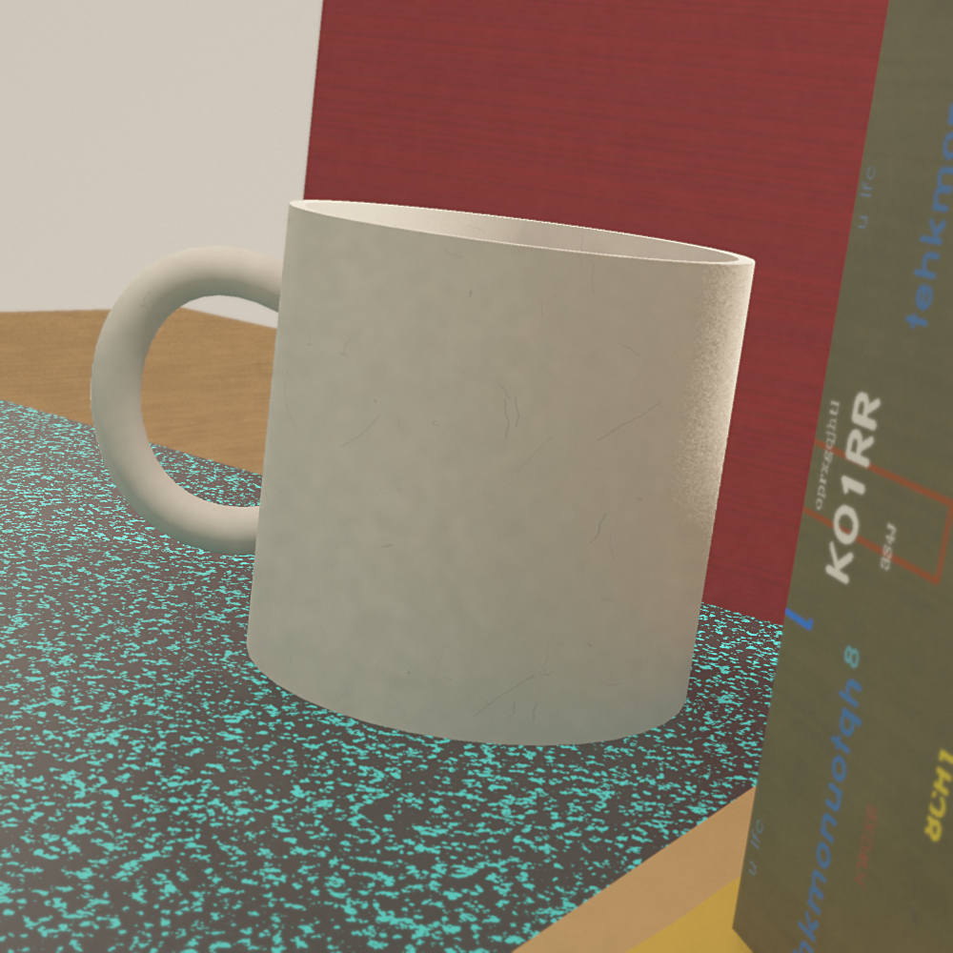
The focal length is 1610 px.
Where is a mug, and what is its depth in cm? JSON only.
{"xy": [462, 463], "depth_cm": 27.9}
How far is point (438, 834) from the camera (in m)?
0.25
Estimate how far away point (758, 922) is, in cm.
21.5
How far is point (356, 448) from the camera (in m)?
0.29
